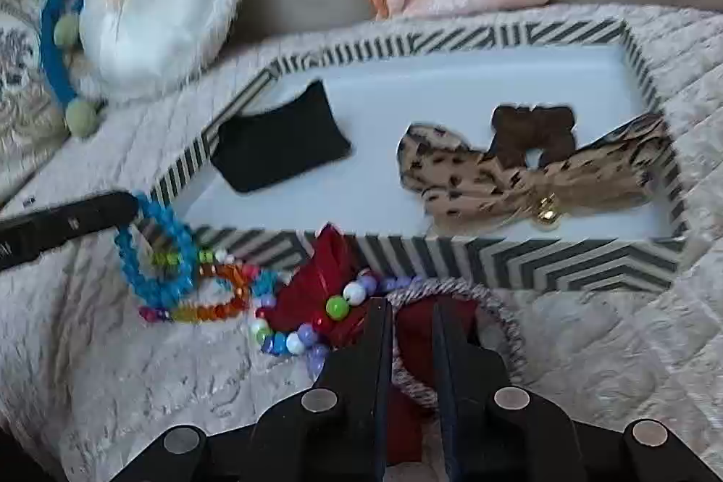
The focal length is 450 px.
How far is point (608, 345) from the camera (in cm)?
16.3
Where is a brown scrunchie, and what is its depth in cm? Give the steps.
Position in the image: (533, 124)
Endpoints: (493, 136), (574, 136)
Size in the image = 574 - 493 = 81 px
True size ≈ 4.7 cm
Depth = focal length · true size / size in the image = 450 · 4.7 / 81 = 26.1 cm
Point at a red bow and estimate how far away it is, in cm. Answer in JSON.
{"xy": [417, 338], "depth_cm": 15.8}
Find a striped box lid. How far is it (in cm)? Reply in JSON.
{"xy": [544, 262], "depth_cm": 17.7}
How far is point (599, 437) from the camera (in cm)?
6.8
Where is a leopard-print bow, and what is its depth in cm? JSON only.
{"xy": [508, 178], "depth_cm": 21.7}
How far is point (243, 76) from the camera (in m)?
0.52
